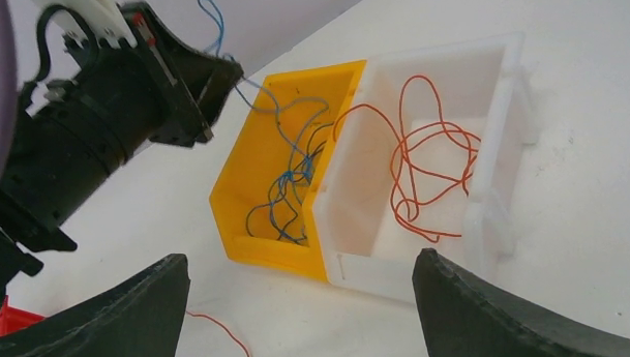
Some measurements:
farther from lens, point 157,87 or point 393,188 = Point 393,188.
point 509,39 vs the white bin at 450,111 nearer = Point 509,39.
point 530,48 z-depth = 0.390 m.
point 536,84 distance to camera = 0.368 m.
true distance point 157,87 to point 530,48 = 0.307 m.
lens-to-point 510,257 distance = 0.305 m.
